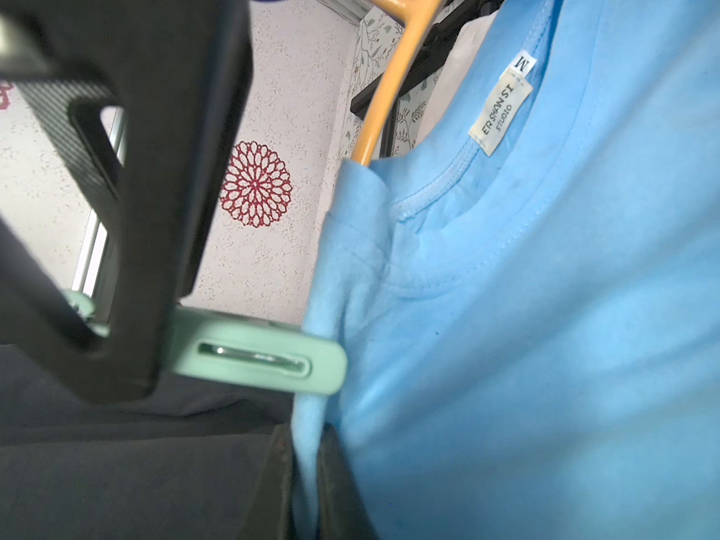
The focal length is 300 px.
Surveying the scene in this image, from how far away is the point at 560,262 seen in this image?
0.102 meters

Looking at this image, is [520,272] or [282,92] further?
[282,92]

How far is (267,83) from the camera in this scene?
0.593 meters

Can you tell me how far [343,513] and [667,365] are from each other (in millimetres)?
80

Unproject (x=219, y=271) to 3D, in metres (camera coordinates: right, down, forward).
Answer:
(-0.276, 0.002, 0.552)

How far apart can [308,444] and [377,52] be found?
0.722 meters

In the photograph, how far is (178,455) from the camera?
212mm

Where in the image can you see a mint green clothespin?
(257, 357)

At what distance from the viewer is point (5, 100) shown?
35.9 cm

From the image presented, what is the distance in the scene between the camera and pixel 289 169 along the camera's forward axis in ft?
2.056

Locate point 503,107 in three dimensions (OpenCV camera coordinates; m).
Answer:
(0.052, -0.056, 0.121)

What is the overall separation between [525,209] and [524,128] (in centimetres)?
3.0

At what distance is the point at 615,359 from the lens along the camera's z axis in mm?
86

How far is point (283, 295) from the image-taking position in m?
0.631

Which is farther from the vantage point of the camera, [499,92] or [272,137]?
[272,137]

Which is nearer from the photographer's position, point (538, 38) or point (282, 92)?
point (538, 38)

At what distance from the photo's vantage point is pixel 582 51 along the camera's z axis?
0.402 ft

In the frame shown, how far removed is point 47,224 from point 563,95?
617 mm
